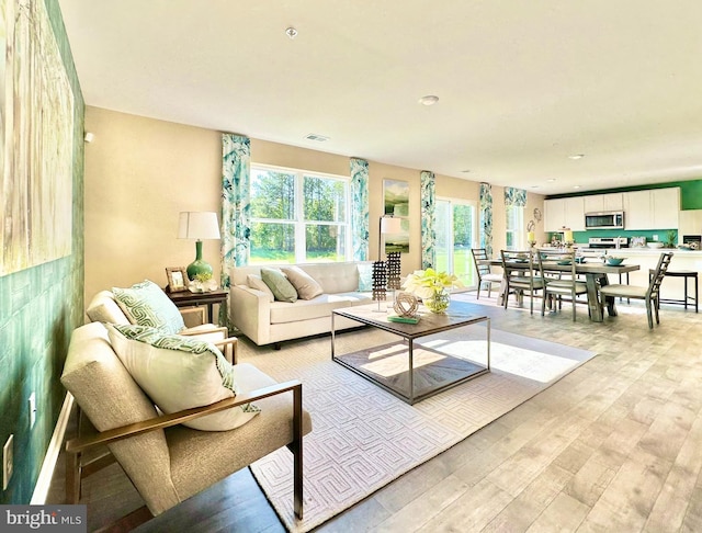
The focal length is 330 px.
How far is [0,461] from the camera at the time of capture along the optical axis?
1.04 m

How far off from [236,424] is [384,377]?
5.61ft

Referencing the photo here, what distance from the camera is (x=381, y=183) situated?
19.6 feet

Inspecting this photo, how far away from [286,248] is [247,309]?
1.47 meters

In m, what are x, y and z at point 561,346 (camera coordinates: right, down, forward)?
(2.29, 0.87, 3.64)

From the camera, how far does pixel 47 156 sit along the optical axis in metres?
1.60

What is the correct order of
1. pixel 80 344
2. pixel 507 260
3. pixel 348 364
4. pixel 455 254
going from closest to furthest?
pixel 80 344 → pixel 348 364 → pixel 507 260 → pixel 455 254

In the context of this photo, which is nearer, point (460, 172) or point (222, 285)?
point (222, 285)

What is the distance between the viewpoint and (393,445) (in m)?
1.88

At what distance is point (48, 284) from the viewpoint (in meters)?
1.73

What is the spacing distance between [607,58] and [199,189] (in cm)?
420

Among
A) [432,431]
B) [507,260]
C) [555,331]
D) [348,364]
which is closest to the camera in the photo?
[432,431]

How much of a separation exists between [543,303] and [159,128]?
571 centimetres

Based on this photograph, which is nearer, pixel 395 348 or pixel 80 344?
pixel 80 344

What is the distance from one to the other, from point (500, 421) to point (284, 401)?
4.81ft

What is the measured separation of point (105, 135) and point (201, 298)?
201 centimetres

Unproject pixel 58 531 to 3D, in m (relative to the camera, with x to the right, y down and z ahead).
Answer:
(-0.87, 0.79, 0.99)

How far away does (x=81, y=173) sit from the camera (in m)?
3.19

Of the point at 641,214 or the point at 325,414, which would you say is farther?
the point at 641,214

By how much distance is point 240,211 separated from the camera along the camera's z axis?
4.34 m

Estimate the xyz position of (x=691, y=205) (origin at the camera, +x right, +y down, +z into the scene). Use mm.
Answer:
(7568, -1353, 7402)

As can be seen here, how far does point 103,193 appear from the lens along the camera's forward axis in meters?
3.54

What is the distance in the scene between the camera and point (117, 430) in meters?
1.02
